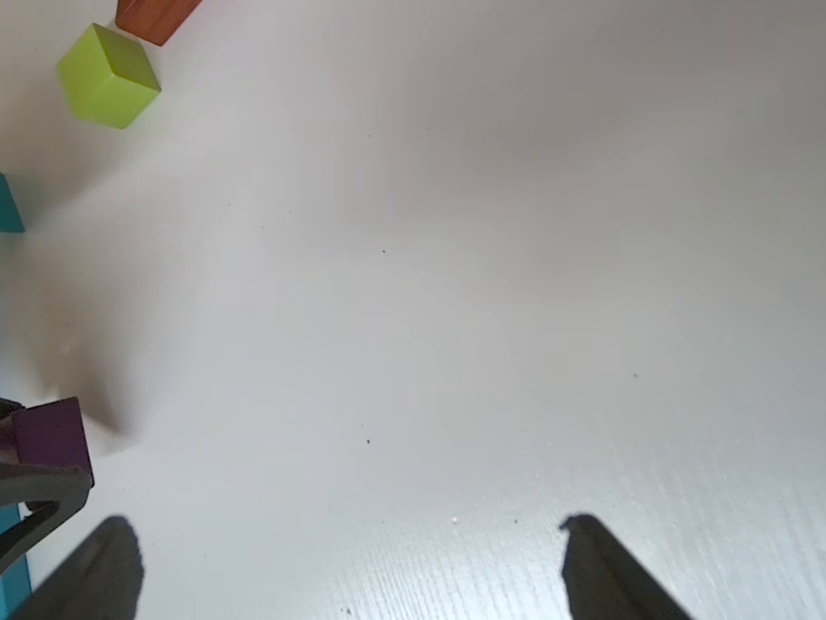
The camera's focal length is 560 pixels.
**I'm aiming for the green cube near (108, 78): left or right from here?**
left

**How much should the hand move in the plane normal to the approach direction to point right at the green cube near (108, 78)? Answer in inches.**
left 4.3; up 1.3

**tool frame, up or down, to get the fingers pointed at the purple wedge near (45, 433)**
down

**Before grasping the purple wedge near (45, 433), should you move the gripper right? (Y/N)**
N

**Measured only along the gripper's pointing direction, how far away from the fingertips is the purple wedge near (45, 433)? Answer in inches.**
4.9

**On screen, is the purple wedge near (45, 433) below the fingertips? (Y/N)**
N

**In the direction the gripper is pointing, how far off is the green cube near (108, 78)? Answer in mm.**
195

